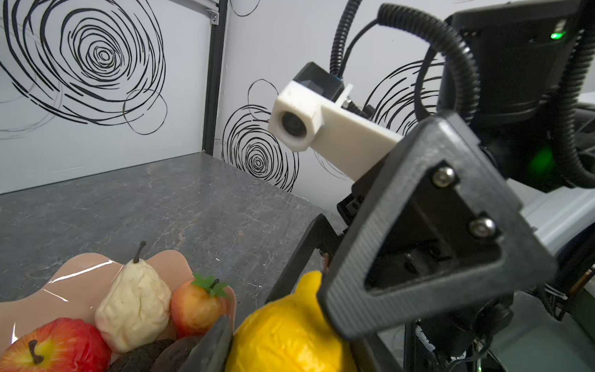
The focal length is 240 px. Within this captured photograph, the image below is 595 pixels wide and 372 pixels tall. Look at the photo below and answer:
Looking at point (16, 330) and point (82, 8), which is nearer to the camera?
point (16, 330)

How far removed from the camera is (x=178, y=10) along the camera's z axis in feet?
2.060

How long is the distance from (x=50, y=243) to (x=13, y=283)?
0.246 feet

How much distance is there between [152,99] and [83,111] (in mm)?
164

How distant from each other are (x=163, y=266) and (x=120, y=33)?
1.760 ft

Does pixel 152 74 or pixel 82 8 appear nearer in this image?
pixel 82 8

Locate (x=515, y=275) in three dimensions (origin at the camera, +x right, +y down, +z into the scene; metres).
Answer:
(0.074, 0.028, 0.081)

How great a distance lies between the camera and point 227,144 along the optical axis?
847 millimetres

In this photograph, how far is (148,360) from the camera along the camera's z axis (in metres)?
0.202

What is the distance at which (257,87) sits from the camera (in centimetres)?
74.4

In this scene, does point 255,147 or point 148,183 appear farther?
point 255,147

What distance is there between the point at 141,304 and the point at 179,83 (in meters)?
0.649

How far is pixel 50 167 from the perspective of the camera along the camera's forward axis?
0.494 m

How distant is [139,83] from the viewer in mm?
602

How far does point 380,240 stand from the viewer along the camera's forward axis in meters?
0.081

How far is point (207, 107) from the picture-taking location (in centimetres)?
81.2

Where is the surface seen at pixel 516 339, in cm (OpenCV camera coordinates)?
(37.8, 24.9, 41.0)

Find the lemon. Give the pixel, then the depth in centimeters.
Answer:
(286, 345), 7.5 centimeters
